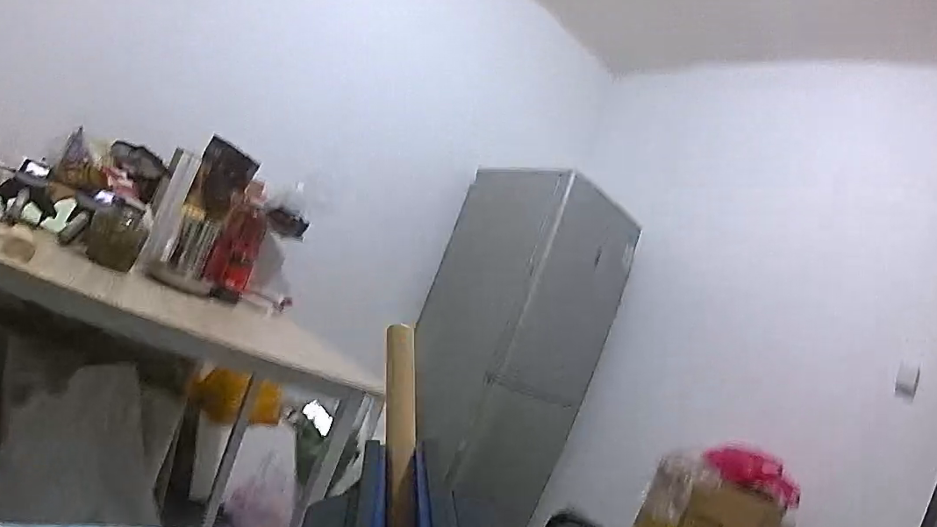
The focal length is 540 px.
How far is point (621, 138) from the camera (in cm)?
273.9
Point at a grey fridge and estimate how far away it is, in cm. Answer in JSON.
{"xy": [536, 263], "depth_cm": 205.7}
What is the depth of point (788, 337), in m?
1.73
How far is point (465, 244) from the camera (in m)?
2.46
